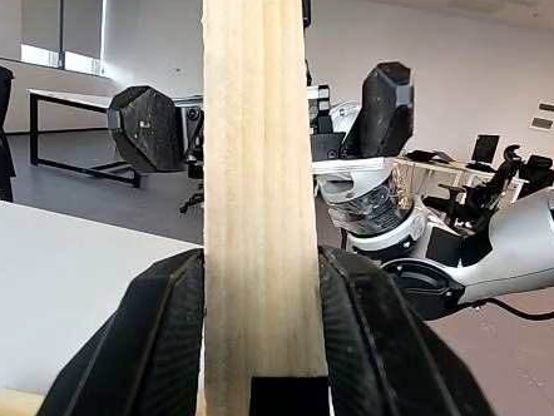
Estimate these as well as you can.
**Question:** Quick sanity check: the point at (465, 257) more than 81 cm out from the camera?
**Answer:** no

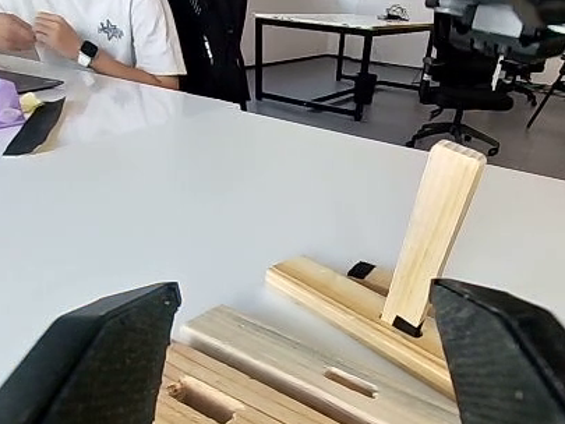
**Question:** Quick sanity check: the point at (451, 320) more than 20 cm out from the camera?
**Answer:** no

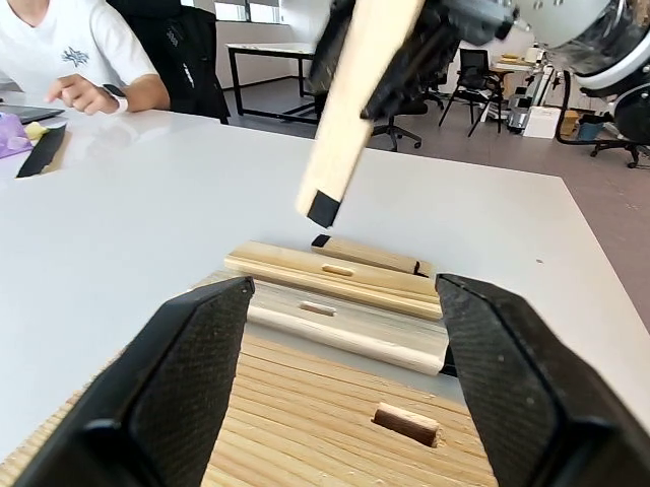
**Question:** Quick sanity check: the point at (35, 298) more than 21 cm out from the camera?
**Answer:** yes

